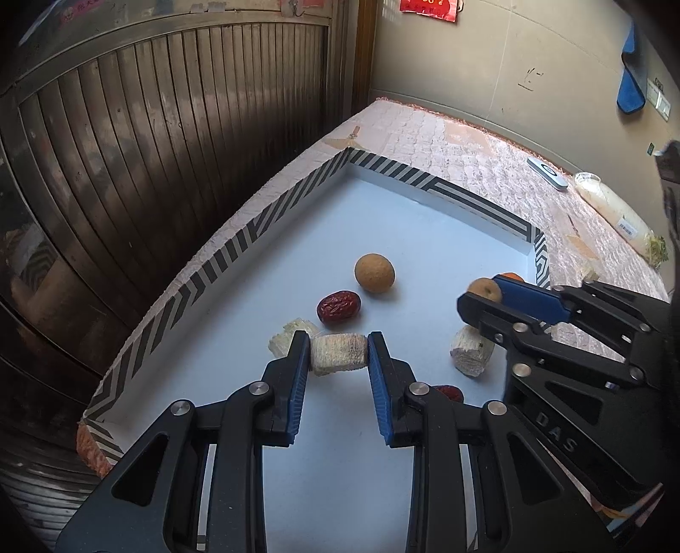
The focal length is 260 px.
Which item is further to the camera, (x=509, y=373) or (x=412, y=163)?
(x=412, y=163)

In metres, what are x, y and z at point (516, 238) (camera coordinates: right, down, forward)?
(0.184, -0.041, 0.219)

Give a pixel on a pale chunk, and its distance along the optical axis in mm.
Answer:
(472, 355), 137 mm

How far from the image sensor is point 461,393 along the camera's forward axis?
0.430 ft

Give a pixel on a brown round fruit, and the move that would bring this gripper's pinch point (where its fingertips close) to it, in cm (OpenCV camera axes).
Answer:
(374, 272), offset (2.5, -3.8, 4.0)

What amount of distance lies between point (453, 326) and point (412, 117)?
0.47 metres

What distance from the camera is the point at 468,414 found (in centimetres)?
6.8

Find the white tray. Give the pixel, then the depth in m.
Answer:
(476, 200), 0.221 m

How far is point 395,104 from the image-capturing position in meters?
0.51

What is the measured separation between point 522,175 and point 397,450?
47.1 cm

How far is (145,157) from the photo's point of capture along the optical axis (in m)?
0.20

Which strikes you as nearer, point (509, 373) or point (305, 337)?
point (509, 373)

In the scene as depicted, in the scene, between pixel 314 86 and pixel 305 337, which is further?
pixel 314 86

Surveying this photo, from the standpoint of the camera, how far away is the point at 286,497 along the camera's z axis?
0.344ft

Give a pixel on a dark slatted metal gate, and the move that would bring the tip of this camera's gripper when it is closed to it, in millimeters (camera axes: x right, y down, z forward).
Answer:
(170, 149), offset (-193, -185, 103)

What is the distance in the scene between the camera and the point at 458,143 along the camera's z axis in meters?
0.39

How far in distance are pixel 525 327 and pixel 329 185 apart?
21.6cm

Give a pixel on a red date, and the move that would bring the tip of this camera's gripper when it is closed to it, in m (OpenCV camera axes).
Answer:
(339,306), offset (0.002, -0.017, 0.031)

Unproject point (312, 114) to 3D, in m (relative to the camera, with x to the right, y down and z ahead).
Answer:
(-0.056, -0.380, 0.524)

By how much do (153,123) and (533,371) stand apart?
1.165ft

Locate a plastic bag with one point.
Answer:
(612,209)

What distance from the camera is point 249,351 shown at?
0.511 feet

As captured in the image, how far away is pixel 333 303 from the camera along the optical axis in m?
0.16
